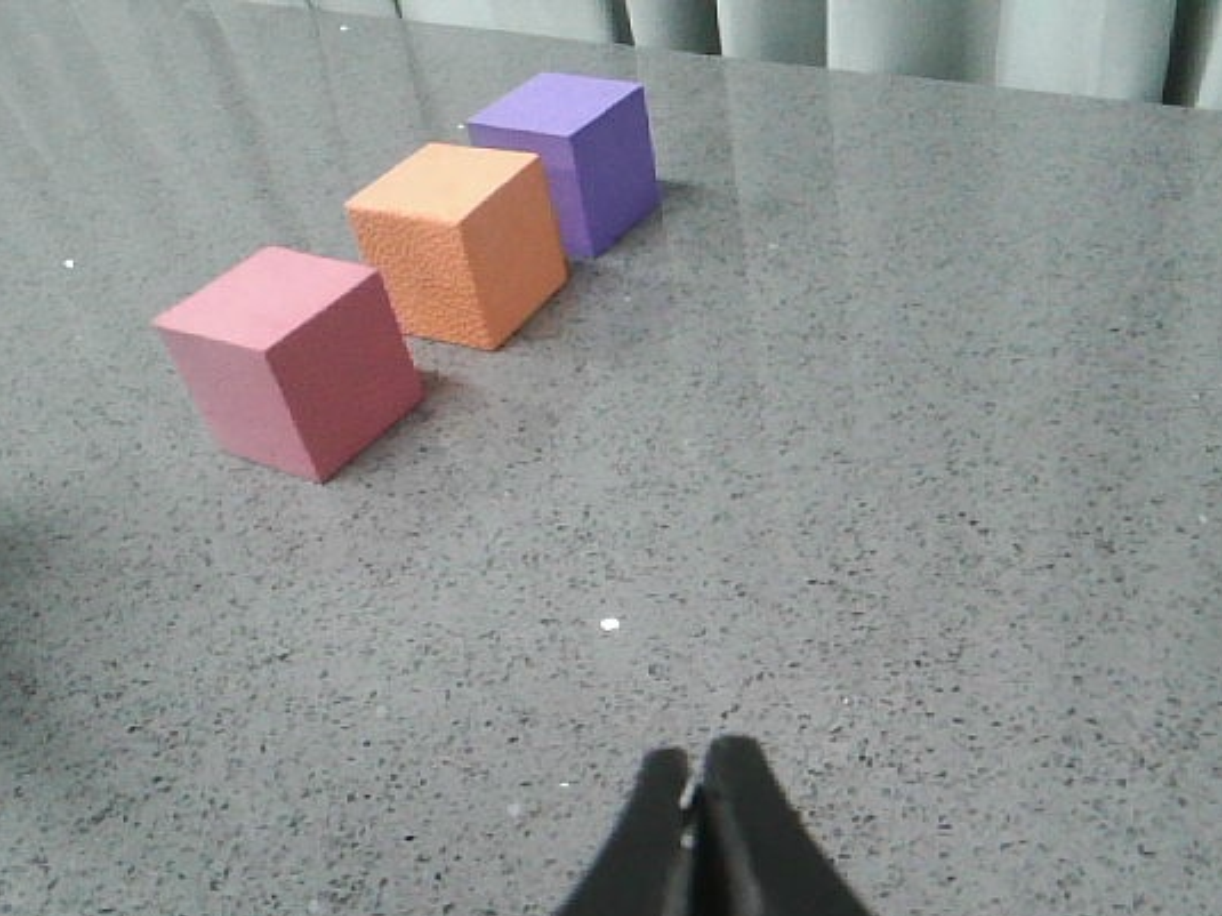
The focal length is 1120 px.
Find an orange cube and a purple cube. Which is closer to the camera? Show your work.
Orange cube: at (455, 227), depth ~ 44.3 cm
Purple cube: at (585, 124), depth ~ 49.8 cm
Compare the depths: 44.3 < 49.8
Answer: orange cube
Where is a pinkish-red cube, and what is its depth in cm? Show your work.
Position in the image: (286, 348)
Edge pixels: (244, 261), (353, 457)
Span in the image = sqrt((353 - 244)**2 + (457 - 261)**2) = 224 px
Physical span ~ 8.5 cm
Depth = focal length * physical span / span in the image = 1120 * 8.5 / 224 = 42.5 cm
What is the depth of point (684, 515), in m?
0.385
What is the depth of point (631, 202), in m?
0.543
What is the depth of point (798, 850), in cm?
9.0
